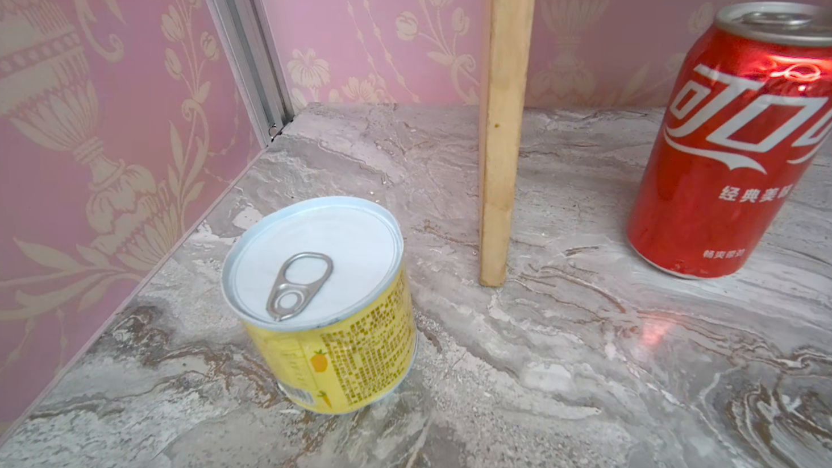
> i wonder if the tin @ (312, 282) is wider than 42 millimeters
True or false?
True.
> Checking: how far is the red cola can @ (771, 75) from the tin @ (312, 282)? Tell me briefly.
I'd say 195 millimeters.
